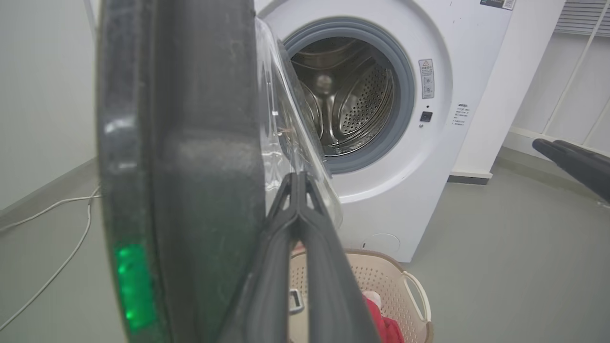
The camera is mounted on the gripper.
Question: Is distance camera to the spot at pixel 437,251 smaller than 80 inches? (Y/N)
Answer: Y

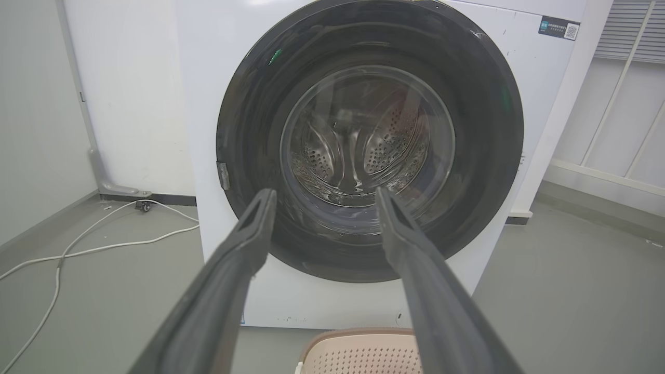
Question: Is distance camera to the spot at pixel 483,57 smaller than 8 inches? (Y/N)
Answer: N

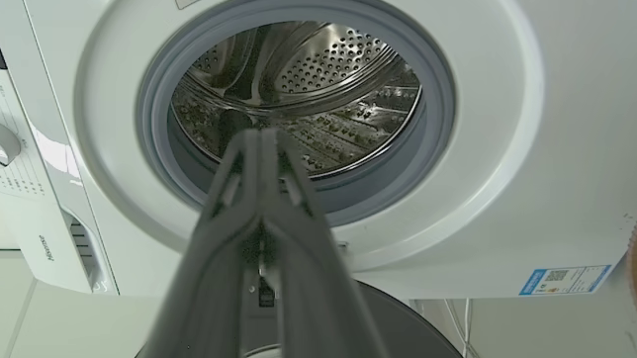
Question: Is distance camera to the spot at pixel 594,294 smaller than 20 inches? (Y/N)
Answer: N

